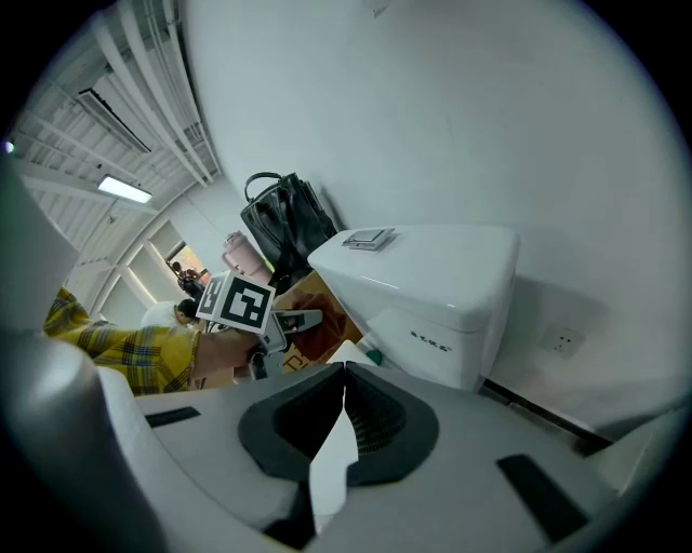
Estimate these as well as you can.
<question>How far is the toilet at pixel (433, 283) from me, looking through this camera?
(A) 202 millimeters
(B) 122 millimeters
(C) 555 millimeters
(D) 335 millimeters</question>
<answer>B</answer>
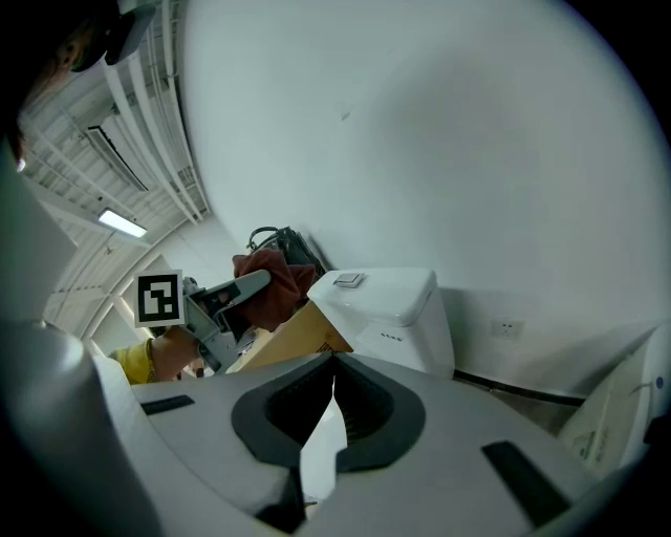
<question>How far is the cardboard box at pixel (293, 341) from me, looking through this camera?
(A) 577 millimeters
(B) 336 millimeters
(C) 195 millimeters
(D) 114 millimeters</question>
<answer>A</answer>
